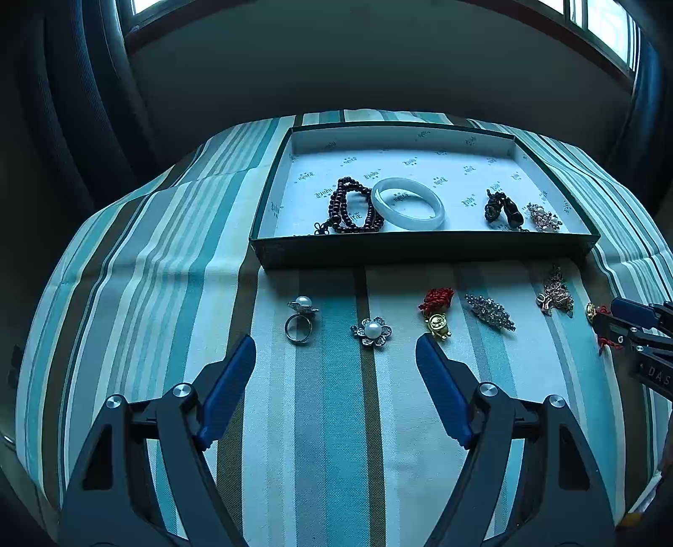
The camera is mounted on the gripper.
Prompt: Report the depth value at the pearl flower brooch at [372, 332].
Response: 6 inches

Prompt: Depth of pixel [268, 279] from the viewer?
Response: 8 inches

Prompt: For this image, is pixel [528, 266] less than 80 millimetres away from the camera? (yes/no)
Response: no

